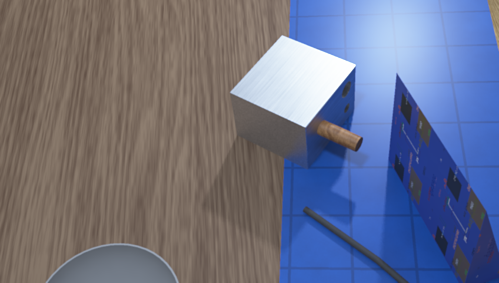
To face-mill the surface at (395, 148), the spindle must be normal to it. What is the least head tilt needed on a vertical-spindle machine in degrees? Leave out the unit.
90
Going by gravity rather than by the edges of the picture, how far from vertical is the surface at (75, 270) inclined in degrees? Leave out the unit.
19
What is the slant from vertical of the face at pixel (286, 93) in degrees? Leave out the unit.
90
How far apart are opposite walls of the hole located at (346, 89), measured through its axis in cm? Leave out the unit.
1.6
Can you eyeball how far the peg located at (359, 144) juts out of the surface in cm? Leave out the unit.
3.7
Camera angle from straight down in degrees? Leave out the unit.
39
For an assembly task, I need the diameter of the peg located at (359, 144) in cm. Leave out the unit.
1.4
